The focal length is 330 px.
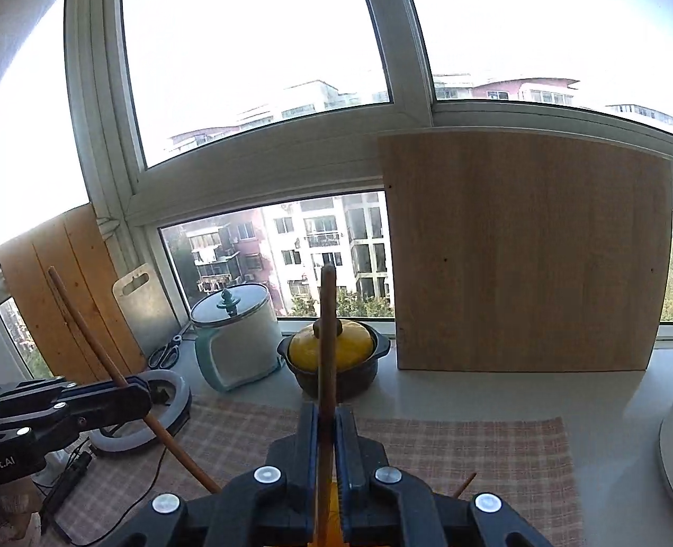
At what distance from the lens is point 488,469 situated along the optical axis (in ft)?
1.14

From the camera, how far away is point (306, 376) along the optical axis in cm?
50.9

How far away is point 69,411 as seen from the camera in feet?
0.34

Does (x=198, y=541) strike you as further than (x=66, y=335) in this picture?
No

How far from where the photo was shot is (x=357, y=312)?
29.07 inches

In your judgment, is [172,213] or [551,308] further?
[172,213]

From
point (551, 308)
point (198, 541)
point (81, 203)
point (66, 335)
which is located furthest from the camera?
point (81, 203)

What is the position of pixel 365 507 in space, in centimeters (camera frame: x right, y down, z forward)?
(0.8, 5.8, 6.7)

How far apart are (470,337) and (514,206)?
237 millimetres

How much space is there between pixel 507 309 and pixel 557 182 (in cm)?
23.2

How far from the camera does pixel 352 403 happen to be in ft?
1.71

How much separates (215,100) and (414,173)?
0.43 meters

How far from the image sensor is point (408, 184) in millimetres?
493

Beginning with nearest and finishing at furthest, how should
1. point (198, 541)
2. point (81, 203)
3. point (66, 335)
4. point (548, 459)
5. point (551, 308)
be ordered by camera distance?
point (198, 541)
point (548, 459)
point (551, 308)
point (66, 335)
point (81, 203)

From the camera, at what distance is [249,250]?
0.75 metres

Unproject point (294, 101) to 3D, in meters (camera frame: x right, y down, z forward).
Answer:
(-0.073, -0.325, 0.548)

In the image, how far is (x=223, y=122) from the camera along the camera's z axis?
596 millimetres

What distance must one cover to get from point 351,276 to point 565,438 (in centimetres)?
52.7

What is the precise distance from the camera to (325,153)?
54.1 cm

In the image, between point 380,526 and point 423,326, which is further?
point 423,326

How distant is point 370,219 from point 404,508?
61.0 centimetres

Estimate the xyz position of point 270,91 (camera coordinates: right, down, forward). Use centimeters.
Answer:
(-11.9, -35.7, 55.0)

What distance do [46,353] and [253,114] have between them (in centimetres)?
64.6
